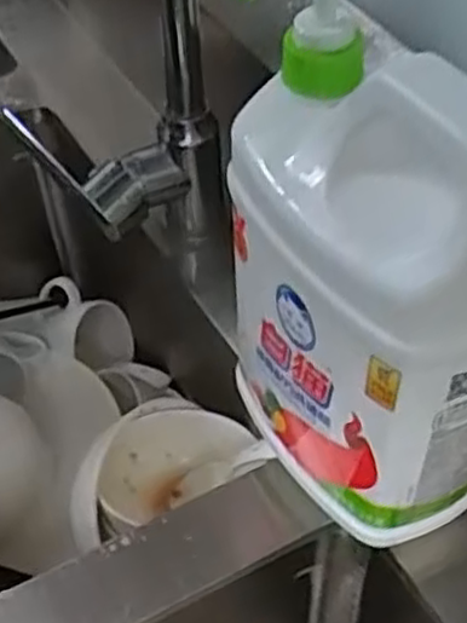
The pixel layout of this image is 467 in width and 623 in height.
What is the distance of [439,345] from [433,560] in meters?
0.199

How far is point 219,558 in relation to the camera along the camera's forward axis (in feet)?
1.446

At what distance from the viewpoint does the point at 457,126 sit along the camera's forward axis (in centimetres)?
29.7

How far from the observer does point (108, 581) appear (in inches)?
17.21

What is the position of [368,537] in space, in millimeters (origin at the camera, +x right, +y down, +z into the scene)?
(67, 113, 418)

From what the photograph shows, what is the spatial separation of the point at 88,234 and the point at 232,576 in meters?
0.432

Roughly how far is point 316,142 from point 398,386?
0.326 ft

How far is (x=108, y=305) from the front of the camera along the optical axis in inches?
30.50

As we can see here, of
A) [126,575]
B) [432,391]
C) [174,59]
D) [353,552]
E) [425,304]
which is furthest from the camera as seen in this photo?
[174,59]

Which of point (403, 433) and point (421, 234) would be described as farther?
point (403, 433)

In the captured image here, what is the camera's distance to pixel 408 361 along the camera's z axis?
31.6cm

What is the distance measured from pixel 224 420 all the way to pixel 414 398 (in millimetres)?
289

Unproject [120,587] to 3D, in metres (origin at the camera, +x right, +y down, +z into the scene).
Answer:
(-0.059, 0.144, 0.434)

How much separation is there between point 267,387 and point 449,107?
0.177m

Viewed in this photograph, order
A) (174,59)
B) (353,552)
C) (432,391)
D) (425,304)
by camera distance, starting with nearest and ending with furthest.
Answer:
(425,304), (432,391), (353,552), (174,59)

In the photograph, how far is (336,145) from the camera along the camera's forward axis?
0.331 meters

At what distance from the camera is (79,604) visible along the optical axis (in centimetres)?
42.9

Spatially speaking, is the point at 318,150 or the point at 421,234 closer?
the point at 421,234

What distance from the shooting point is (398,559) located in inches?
17.61

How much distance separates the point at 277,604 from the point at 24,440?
23.0cm

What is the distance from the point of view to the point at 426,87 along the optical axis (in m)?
0.306

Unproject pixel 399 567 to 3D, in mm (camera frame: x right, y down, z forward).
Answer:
(90, 138, 450)

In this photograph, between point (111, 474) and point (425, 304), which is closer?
point (425, 304)
